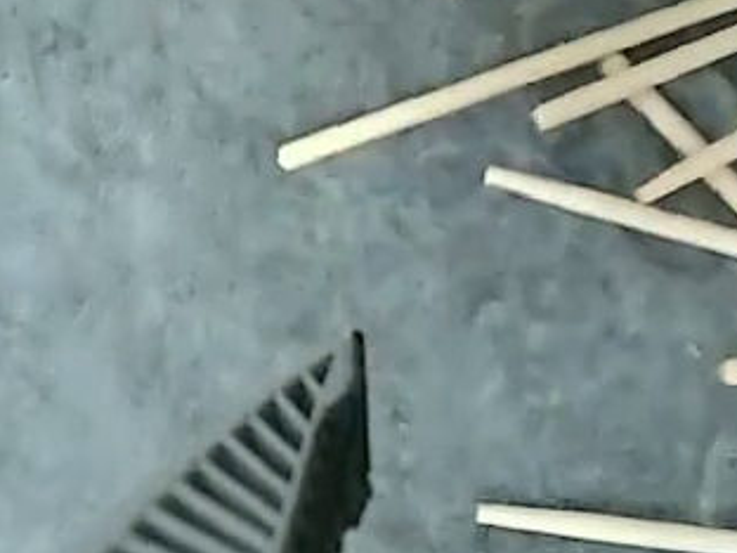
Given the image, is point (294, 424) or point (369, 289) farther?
point (369, 289)

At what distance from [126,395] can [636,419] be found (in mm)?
109

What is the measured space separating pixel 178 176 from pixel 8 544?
8.8 cm

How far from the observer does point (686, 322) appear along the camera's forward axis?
0.223 meters

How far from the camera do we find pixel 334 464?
11.5 cm

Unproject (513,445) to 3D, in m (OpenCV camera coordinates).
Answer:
(0.031, 0.036, 0.230)

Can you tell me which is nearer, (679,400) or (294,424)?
(294,424)

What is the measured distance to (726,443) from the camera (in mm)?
227

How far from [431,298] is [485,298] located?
0.011m

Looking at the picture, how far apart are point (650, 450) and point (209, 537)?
14.9 centimetres

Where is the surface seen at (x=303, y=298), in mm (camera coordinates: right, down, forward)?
(-14, 5, 228)

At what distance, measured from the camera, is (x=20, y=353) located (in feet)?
0.772

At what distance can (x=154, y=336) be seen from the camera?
0.232 meters

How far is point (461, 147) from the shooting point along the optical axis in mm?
220

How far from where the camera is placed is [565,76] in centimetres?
21.6

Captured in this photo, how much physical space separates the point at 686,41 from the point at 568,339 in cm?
6.6

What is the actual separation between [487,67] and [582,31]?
21mm

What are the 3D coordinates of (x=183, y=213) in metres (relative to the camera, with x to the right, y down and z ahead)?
(-0.038, -0.013, 0.227)

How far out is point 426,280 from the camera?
0.739ft

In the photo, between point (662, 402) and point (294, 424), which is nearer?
point (294, 424)

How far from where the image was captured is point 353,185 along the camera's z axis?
223mm
